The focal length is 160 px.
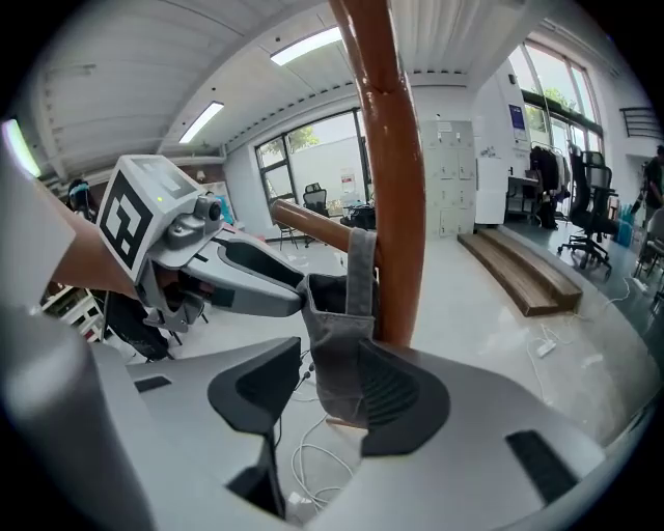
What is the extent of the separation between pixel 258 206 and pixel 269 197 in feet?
1.31

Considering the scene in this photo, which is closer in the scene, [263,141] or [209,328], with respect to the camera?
[209,328]

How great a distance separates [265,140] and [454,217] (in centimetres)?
457.1

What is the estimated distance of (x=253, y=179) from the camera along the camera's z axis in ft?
11.80

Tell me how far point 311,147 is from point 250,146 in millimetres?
1723

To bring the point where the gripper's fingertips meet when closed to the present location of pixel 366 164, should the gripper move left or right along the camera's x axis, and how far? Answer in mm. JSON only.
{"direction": "right", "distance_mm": 732}

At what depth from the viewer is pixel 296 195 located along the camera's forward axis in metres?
3.75

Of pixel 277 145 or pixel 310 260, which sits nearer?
pixel 310 260

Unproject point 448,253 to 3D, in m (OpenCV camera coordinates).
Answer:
(1.643, -0.131, 1.905)

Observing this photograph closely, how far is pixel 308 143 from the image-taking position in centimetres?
307.2

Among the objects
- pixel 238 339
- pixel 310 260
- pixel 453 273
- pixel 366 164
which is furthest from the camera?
pixel 366 164

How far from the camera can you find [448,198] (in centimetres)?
204.4

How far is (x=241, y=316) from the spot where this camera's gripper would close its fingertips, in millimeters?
1735

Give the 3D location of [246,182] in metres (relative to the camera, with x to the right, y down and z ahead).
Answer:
(-2.321, -2.200, 3.671)

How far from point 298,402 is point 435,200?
2.93 m

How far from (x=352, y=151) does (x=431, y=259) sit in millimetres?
2663

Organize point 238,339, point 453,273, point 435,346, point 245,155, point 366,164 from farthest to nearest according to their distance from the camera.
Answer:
point 245,155 > point 366,164 > point 453,273 > point 238,339 > point 435,346

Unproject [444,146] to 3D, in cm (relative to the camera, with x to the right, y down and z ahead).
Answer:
(168.0, -173.6, 171.2)

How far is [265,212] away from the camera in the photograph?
4.05m

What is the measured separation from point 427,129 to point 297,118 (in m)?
2.62

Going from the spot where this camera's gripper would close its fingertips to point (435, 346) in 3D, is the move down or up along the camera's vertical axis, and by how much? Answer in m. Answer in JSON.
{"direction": "down", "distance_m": 0.497}

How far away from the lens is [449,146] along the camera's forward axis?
1682mm

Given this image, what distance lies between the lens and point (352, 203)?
269.6 centimetres

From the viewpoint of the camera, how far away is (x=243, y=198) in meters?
3.92

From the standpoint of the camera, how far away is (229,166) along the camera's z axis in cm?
355.6

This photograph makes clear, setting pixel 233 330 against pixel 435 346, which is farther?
pixel 233 330

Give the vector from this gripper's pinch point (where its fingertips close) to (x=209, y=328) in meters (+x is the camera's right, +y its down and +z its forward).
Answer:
(-1.293, 0.640, 1.230)
